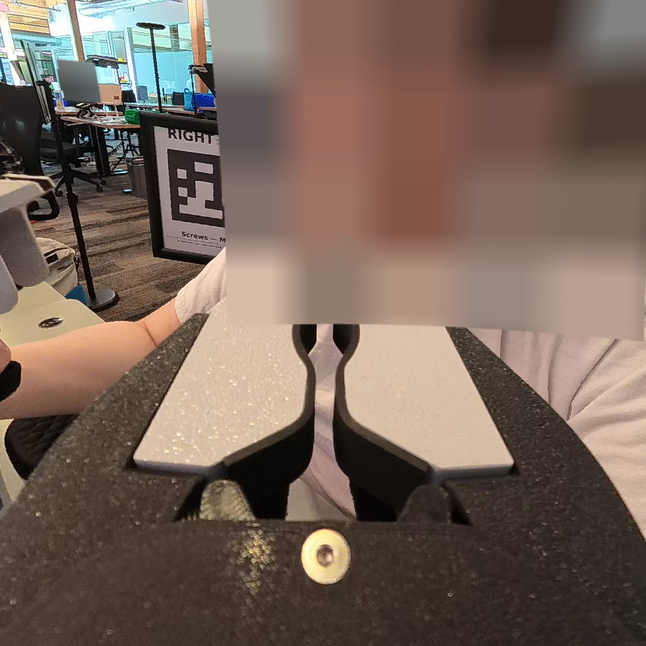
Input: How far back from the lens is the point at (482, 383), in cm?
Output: 8.0cm.
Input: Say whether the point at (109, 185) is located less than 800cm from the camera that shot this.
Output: Yep.
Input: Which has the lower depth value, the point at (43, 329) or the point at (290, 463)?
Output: The point at (290, 463).
